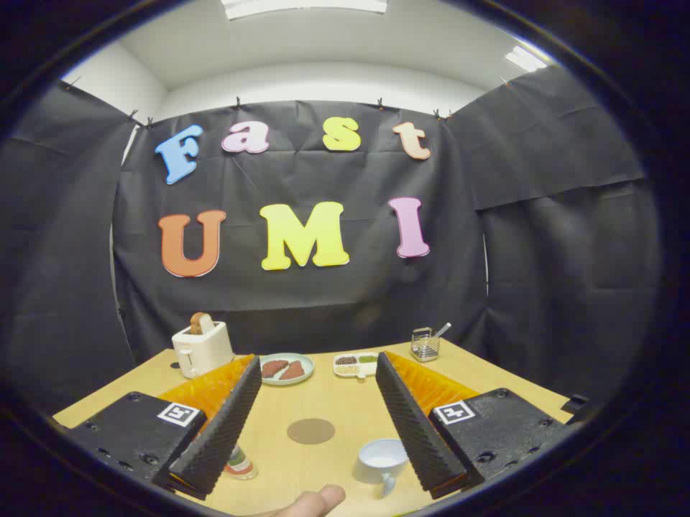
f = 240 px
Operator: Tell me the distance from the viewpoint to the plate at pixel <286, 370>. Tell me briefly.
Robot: 59.7 centimeters from the camera.
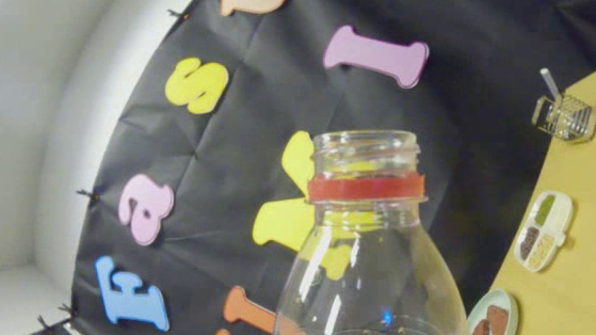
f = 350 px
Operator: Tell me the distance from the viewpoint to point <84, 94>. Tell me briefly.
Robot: 136.2 centimeters from the camera.
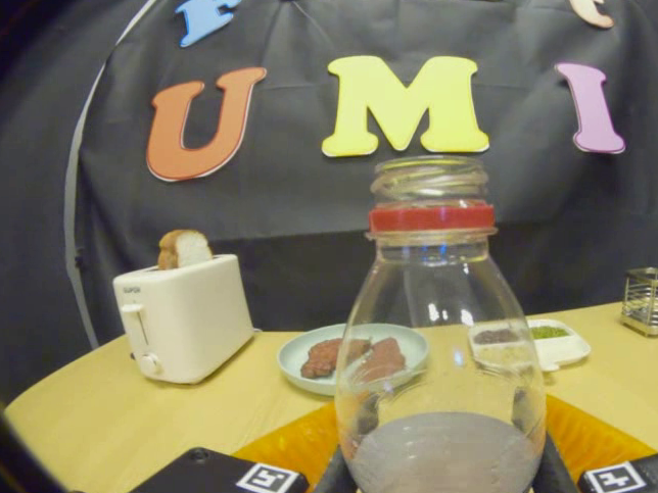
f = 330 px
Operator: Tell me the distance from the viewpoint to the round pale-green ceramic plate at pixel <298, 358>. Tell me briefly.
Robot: 41.1 centimeters from the camera.
